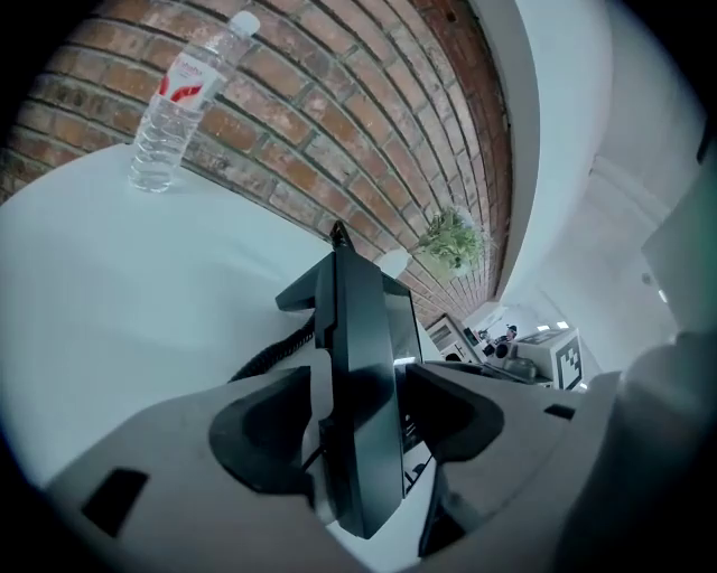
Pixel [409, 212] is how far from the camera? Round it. Around 0.47 meters.
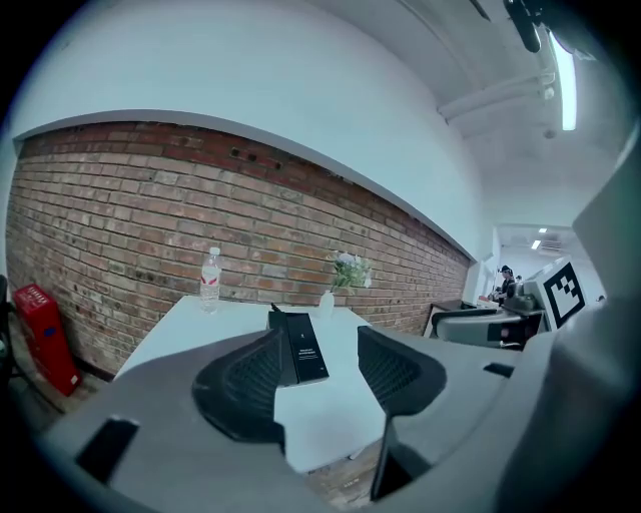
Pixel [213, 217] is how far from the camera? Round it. Around 0.53 meters.
